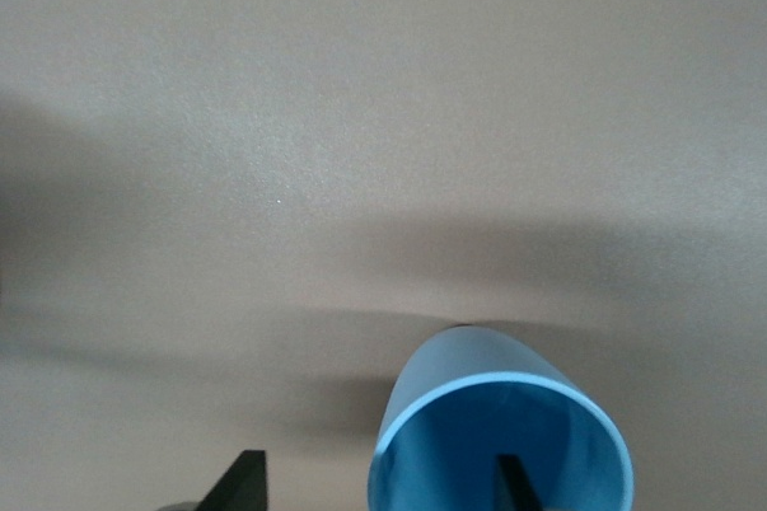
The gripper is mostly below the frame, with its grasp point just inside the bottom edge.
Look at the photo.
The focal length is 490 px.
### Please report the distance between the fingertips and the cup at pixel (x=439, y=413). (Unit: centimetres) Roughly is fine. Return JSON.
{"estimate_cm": 9}

